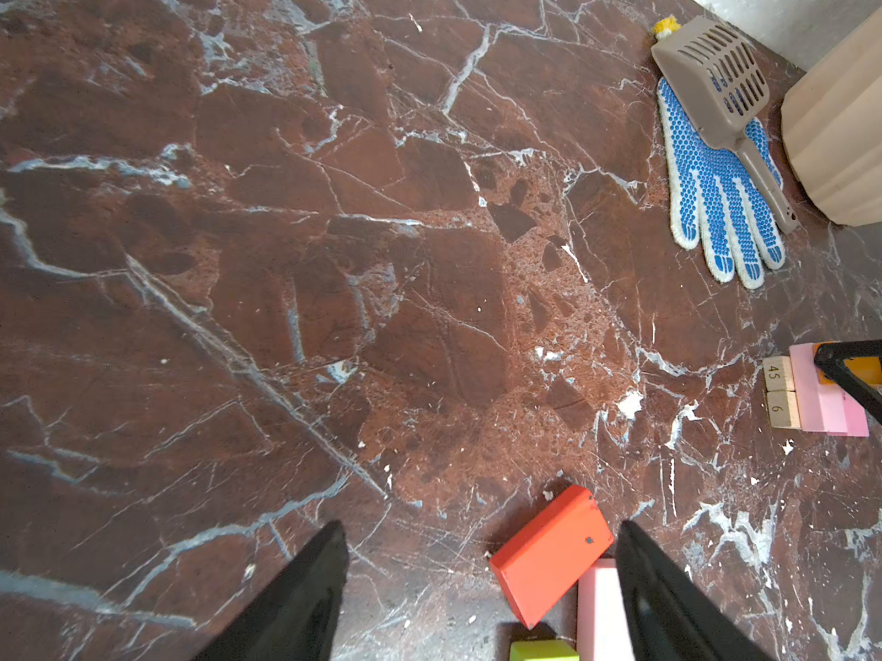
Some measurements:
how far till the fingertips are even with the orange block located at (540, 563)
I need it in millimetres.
Estimated 49 mm.

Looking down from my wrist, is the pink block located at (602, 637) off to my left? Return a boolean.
false

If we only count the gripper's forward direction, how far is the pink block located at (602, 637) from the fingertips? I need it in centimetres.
3.6 cm from the fingertips.

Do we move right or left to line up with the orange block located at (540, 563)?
That's right.

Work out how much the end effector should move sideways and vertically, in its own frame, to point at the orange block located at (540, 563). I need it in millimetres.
It's 29 mm to the right and 84 mm down in the gripper's frame.

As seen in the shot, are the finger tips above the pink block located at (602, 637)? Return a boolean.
True.

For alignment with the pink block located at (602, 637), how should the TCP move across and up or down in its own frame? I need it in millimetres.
Aligning the claw with the pink block located at (602, 637) in gripper coordinates takes 60 mm to the right and 118 mm down.

